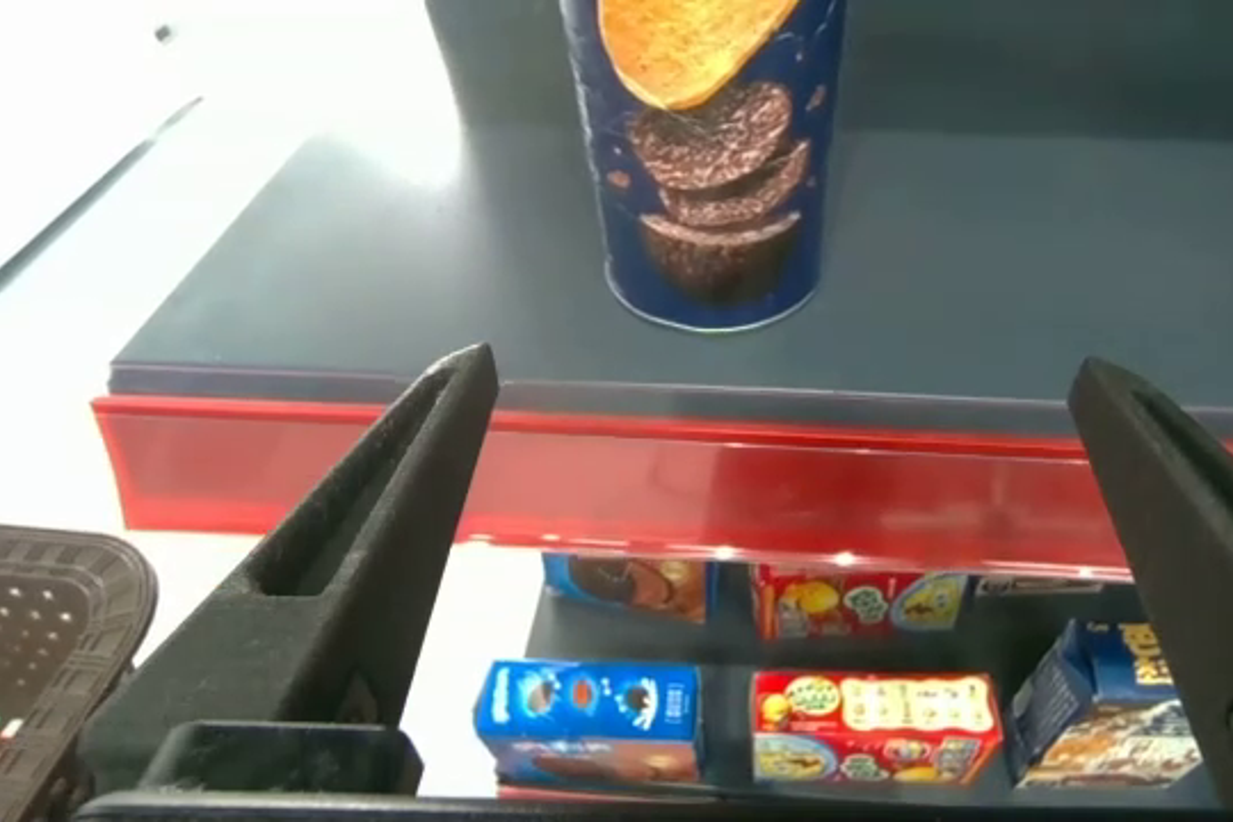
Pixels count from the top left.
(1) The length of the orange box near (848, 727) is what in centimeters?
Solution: 15.2
